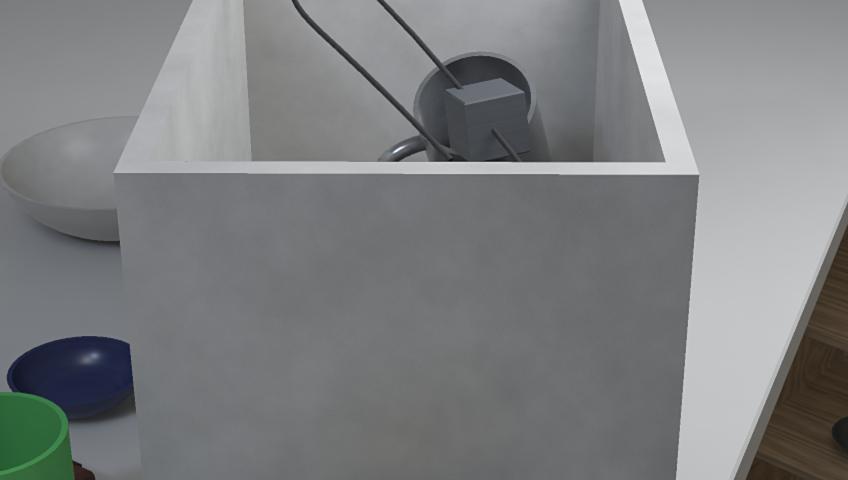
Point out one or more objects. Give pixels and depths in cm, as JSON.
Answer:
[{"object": "block", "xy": [485, 115], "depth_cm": 90.3}]

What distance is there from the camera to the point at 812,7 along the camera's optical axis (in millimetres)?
1635

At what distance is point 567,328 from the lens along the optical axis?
2.499ft

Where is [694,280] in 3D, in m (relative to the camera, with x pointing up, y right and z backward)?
(-0.027, 0.183, -1.110)

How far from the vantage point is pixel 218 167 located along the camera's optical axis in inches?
28.96

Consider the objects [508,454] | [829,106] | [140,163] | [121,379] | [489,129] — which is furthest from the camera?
[829,106]

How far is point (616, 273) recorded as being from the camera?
749mm

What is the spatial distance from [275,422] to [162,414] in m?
0.054

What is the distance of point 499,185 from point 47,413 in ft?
0.807

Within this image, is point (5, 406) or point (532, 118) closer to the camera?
point (5, 406)

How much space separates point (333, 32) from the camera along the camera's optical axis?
3.561 ft

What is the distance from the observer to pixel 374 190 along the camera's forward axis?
73.2 cm

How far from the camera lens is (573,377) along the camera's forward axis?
77.3 cm

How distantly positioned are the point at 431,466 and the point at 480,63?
28.8cm

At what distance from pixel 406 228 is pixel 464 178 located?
0.036 m

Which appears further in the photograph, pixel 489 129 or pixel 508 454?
pixel 489 129

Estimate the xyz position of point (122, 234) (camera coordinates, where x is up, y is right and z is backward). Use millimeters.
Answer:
(2, -137, -744)

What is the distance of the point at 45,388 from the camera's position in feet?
3.212
